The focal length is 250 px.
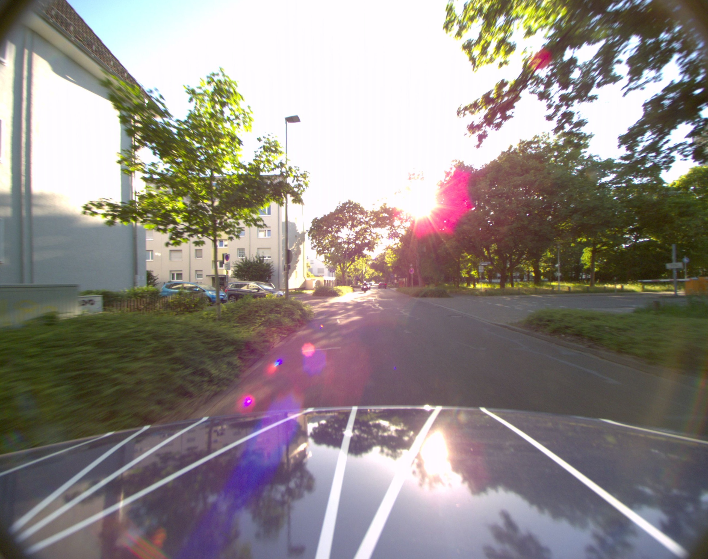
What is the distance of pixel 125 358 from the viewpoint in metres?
3.07

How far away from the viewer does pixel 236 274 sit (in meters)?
27.1

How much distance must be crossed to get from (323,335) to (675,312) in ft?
39.8

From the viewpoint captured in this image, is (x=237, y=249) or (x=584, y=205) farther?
(x=237, y=249)

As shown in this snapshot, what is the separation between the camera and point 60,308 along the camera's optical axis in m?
3.63

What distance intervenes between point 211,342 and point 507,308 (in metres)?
14.3

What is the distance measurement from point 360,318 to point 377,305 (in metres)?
5.81

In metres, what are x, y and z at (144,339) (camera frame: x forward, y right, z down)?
(3.65, -3.10, 0.84)

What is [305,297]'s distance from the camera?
24.8 metres

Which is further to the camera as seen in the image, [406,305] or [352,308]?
[406,305]

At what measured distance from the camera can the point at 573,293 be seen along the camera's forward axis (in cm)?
2081

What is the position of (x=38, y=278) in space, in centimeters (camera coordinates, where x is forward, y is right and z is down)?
(835, -1065, -12)

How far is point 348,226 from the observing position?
46.6m

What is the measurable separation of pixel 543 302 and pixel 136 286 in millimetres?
22644

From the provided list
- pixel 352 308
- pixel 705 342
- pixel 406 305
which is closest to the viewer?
pixel 705 342

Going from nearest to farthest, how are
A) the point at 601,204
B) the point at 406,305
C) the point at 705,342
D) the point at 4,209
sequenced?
the point at 705,342 → the point at 4,209 → the point at 406,305 → the point at 601,204

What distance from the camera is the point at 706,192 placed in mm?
25440

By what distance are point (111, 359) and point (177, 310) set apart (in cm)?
867

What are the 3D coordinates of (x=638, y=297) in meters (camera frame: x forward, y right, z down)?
(17.87, 20.32, 1.06)

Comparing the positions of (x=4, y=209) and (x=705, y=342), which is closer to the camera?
(x=705, y=342)

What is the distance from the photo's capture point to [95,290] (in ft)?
33.2

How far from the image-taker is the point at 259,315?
7.87 m

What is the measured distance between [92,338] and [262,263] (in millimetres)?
26550
